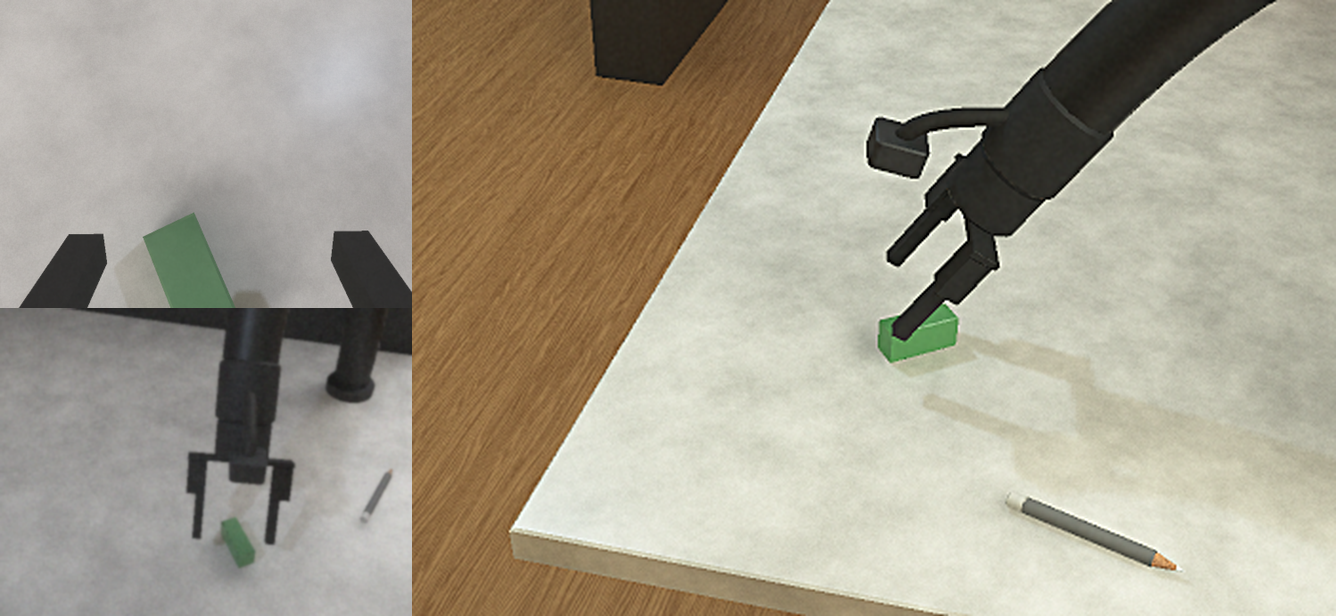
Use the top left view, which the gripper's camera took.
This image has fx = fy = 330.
depth to the block at <193, 281> ... 12.7 centimetres
in-plane offset from the tool axis to the block at <193, 281> ... Left 1.0 centimetres, then down 2.0 centimetres
